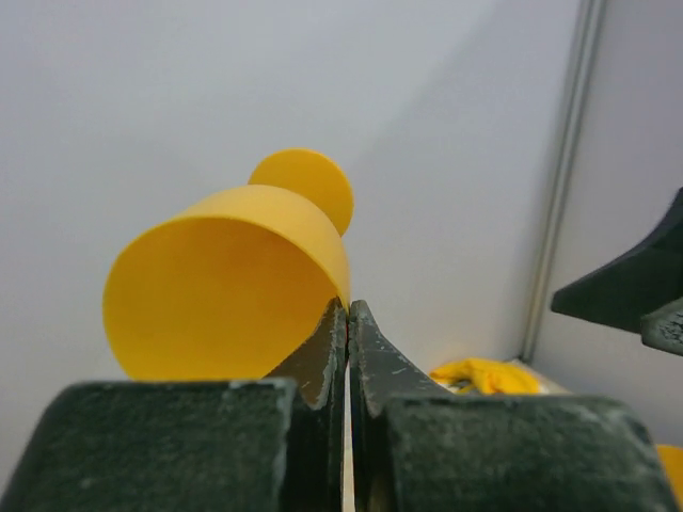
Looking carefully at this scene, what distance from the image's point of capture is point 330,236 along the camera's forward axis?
0.516 feet

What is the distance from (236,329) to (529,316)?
914 millimetres

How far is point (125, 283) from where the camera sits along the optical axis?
142 millimetres

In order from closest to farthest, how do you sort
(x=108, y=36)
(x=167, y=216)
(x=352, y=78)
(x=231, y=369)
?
(x=231, y=369) < (x=108, y=36) < (x=167, y=216) < (x=352, y=78)

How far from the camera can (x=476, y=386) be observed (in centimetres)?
75.5

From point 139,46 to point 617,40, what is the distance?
30.27 inches

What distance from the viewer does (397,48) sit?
0.578 m

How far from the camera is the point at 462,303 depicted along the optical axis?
0.834 meters

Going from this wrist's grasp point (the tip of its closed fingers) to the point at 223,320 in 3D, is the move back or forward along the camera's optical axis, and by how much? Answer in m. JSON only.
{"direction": "forward", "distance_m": 0.027}

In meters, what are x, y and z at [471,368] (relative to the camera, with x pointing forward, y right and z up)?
(0.777, 0.232, -0.209)

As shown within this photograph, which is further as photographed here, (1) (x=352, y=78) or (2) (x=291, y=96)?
(1) (x=352, y=78)

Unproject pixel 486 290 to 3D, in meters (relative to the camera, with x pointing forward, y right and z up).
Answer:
(0.862, 0.288, -0.071)

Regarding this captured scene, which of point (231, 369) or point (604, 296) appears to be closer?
point (231, 369)

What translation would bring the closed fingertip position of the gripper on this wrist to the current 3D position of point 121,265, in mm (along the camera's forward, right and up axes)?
(-13, -75, 16)

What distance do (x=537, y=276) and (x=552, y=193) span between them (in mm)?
186

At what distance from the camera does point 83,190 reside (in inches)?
17.21

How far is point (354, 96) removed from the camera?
56.6cm

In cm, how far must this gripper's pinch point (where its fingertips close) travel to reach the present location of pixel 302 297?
4.2

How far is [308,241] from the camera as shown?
5.22 inches

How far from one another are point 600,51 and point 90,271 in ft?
2.931

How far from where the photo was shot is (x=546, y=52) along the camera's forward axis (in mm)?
735

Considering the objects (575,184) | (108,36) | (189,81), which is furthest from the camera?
(575,184)

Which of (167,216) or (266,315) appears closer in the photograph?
(266,315)

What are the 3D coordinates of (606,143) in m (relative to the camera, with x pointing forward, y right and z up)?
(0.766, 0.482, 0.210)

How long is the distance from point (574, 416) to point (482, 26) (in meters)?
0.742

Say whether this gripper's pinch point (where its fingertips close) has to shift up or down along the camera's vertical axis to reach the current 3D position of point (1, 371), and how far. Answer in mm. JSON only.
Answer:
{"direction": "down", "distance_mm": 108}

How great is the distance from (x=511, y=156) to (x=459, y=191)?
139 millimetres
